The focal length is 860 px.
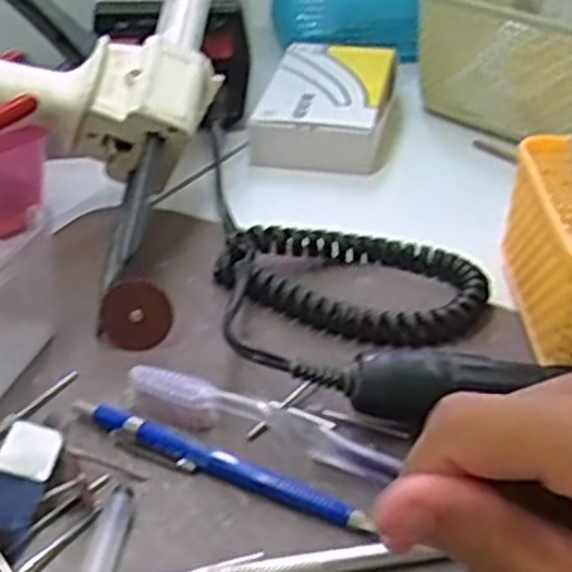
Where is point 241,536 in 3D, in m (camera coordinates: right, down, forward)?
(-0.016, 0.089, 0.300)

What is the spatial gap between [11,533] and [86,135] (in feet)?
0.72

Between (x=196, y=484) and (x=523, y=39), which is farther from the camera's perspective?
(x=523, y=39)

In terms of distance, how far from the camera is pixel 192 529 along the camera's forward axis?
11.86 inches

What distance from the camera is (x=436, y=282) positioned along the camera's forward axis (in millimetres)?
436

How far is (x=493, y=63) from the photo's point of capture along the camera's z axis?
567mm

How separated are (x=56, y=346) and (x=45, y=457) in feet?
0.30

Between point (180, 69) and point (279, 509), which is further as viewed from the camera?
point (180, 69)

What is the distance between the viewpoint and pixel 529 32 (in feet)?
1.77

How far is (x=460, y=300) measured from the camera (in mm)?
398

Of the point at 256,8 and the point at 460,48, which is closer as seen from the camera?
the point at 460,48

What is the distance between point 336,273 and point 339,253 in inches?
0.41

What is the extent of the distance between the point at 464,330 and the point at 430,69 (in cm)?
26.2

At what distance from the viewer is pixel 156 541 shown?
11.66 inches

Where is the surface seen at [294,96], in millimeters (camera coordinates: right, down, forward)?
(5, -124, 575)

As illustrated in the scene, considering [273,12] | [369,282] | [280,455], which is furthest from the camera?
[273,12]

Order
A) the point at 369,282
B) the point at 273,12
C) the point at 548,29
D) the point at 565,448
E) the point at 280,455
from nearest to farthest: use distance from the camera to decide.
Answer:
the point at 565,448 → the point at 280,455 → the point at 369,282 → the point at 548,29 → the point at 273,12

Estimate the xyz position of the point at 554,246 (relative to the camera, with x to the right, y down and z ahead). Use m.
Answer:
(0.109, -0.016, 0.356)

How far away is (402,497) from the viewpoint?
0.20m

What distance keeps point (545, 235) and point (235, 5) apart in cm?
28.7

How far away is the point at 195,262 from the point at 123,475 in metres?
0.15

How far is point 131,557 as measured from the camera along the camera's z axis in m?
0.29

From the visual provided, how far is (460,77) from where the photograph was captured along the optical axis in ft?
1.92
